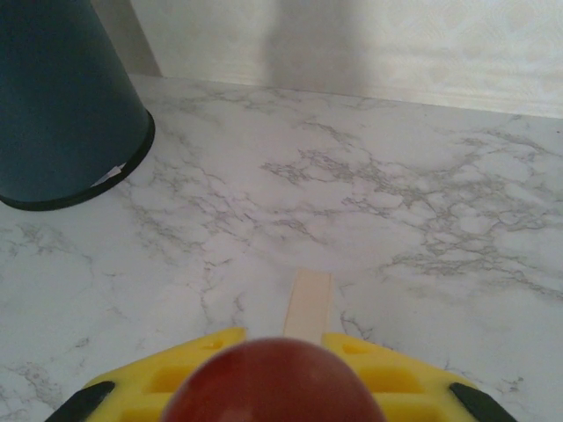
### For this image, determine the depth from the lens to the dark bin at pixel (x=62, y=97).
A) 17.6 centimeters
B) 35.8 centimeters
B

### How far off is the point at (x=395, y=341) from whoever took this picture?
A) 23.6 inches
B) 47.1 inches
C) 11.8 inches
C

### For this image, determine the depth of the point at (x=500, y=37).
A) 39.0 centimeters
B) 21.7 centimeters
A

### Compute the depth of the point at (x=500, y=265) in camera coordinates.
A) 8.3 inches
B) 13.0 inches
B

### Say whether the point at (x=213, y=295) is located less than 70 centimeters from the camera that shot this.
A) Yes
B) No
A

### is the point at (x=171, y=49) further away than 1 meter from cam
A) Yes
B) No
B

